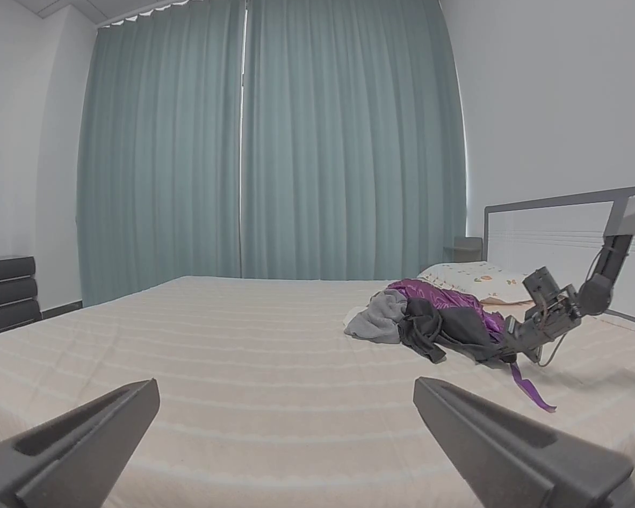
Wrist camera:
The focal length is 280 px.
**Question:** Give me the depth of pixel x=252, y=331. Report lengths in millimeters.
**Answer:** 790 millimeters

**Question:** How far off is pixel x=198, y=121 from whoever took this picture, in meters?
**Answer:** 1.93 meters

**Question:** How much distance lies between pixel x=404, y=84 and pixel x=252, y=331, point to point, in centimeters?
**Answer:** 207 centimeters

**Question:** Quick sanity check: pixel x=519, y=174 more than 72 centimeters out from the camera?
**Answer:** Yes

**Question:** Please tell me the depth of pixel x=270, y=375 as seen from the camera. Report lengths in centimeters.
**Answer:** 54 centimeters

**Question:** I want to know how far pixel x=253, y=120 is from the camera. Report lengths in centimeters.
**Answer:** 193 centimeters

